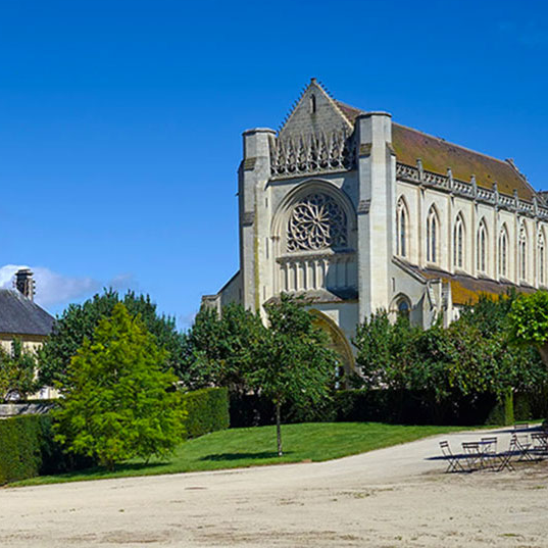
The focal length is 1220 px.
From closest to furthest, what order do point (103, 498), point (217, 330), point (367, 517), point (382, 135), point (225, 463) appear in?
1. point (367, 517)
2. point (103, 498)
3. point (225, 463)
4. point (217, 330)
5. point (382, 135)

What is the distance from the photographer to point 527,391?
46.5 meters

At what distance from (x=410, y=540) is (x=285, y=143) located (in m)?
58.0

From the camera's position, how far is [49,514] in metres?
23.5

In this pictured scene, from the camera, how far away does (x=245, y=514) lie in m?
21.1

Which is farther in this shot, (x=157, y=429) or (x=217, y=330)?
(x=217, y=330)

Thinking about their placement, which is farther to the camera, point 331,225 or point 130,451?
point 331,225

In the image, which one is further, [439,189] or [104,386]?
[439,189]

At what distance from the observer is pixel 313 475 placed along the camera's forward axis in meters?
29.6

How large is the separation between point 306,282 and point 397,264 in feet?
19.7

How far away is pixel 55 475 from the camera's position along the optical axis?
3926 cm

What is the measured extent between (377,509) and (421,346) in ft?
91.1

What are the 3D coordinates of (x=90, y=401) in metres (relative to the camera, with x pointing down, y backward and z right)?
(3.88, -37.22, -5.58)

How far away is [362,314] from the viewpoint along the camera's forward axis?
221 ft

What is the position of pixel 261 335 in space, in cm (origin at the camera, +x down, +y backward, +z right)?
(224, -4464, -45)

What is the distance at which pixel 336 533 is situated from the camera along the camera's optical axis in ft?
58.0

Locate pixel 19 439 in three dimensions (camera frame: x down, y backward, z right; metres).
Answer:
(5.20, -38.56, -8.00)

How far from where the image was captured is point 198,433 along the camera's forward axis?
47734 mm

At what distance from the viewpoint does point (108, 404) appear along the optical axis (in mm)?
37082

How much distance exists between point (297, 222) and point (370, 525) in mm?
54070

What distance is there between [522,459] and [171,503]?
8.64 metres

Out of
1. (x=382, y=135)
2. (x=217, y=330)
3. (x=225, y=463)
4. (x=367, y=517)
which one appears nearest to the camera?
(x=367, y=517)

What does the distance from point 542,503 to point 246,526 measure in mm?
5085
